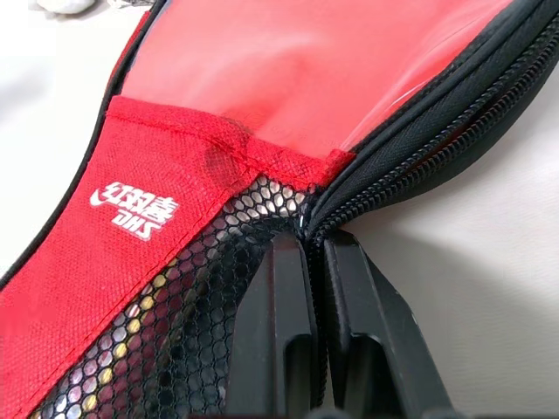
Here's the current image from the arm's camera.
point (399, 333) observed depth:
60mm
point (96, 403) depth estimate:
93mm
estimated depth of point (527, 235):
93mm
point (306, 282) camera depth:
70mm
